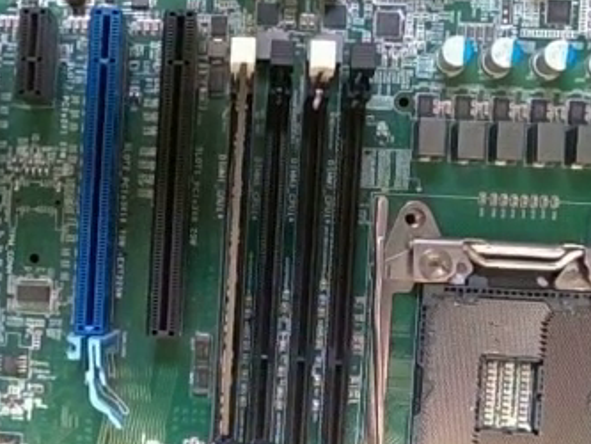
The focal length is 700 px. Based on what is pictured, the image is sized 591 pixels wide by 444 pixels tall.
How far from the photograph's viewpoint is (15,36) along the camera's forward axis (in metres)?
0.20

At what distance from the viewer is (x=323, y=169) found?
0.20 metres

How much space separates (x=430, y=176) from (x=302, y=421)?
77mm

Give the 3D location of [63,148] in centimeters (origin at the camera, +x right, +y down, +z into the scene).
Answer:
(-6.7, -2.2, 19.7)

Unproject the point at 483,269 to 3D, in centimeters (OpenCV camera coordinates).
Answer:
(5.1, 1.3, 20.1)

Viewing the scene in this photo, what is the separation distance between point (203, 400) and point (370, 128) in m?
0.09

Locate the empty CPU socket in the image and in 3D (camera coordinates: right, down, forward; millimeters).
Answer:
(513, 370), at (59, 41, 200)

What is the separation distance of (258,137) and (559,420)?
4.47 inches

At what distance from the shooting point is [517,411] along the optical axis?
0.655 ft

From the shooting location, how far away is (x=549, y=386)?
0.658ft

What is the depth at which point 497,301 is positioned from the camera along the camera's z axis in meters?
0.20

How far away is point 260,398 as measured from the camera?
0.636 feet

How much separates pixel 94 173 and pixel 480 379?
0.396 feet

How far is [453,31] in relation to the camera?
20.7 cm

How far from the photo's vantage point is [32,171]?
19.6 centimetres
